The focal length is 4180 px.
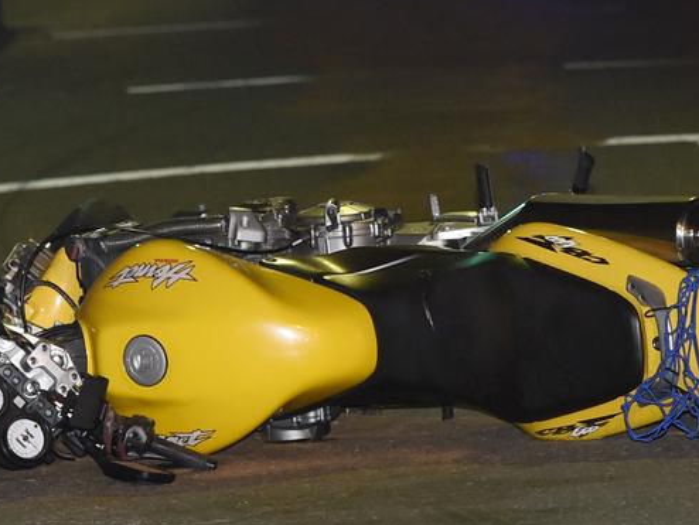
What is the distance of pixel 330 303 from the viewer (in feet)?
40.4

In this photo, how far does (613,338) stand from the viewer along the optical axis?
12469 mm

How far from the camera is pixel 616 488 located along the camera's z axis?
40.6 ft

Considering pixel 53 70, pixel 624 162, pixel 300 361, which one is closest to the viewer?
pixel 300 361

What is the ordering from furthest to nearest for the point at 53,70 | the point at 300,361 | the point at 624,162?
the point at 53,70 > the point at 624,162 > the point at 300,361

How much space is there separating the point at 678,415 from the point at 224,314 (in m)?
1.43

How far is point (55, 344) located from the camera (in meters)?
12.7

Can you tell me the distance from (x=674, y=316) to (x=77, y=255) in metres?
2.51

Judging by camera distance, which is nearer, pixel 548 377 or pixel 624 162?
pixel 548 377

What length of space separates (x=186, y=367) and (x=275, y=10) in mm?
23247

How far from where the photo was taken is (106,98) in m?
27.9

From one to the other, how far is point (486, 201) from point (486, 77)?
44.9ft

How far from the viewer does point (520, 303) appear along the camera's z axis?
12.5 m

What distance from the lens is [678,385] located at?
1252 cm

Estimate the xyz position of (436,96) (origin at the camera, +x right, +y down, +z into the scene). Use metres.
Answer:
(0.56, -1.07, 27.03)

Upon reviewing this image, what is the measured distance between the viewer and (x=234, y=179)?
893 inches

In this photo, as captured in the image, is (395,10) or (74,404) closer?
(74,404)

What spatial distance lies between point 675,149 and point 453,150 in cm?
128

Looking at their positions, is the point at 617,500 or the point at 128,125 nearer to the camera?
the point at 617,500

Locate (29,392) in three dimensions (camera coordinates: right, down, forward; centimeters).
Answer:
(-96, 39, 1252)

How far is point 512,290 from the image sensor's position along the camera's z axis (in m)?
12.5

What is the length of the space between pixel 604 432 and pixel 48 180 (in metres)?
10.5

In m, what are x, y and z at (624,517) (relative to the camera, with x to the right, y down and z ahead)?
(0.78, 0.72, 11.89)
